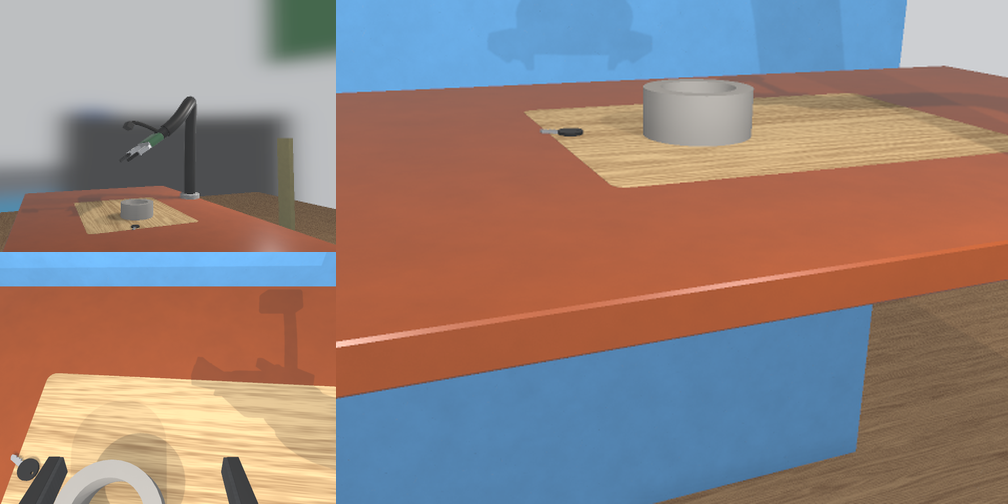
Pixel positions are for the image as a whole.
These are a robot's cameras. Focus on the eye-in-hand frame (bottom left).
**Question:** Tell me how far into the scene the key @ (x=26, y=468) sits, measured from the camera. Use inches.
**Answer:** Somewhere near 11.3 in.

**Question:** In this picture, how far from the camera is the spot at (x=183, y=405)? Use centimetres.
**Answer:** I'd say 32.0 cm.

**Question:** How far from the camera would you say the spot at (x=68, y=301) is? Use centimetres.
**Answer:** Maybe 42.9 cm.

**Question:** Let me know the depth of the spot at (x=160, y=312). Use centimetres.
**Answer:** Roughly 40.4 cm.

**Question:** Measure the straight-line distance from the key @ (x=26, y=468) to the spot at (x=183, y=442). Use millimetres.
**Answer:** My estimate is 199 mm.

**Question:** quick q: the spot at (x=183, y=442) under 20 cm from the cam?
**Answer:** Nope

